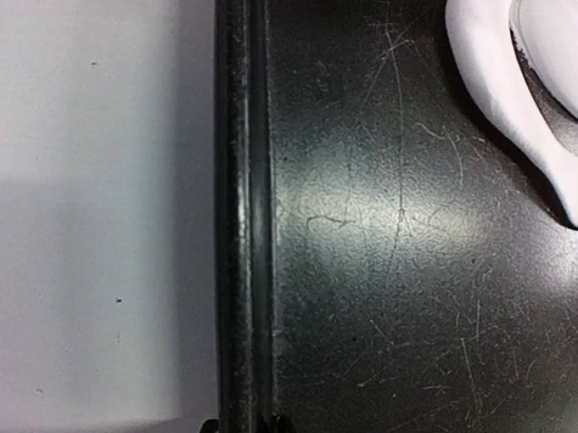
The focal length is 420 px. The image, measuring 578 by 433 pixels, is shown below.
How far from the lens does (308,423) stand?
10.0cm

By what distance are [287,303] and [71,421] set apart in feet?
0.210

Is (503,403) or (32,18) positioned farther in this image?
(503,403)

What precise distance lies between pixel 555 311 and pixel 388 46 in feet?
0.347

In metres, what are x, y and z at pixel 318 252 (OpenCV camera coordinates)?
(0.007, 0.009, 0.102)

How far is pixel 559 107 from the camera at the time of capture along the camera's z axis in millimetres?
126

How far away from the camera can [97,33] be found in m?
0.093

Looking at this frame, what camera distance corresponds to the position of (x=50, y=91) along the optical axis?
0.089 m

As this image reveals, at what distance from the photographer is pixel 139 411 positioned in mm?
91

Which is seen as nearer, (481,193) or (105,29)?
(105,29)

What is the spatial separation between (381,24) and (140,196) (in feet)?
0.272

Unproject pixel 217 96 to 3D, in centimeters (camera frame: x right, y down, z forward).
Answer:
(-1.6, -2.7, 9.1)

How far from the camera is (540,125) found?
12.0 cm

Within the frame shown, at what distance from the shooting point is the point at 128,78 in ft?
0.310

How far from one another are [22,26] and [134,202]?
60 millimetres

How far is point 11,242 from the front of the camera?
0.085 m

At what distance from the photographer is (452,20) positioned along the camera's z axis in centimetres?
11.6

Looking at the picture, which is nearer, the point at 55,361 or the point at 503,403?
the point at 55,361

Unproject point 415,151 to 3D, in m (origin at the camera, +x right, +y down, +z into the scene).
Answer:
(0.035, -0.018, 0.111)

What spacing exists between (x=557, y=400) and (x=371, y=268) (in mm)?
103

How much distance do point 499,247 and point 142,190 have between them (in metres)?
0.104
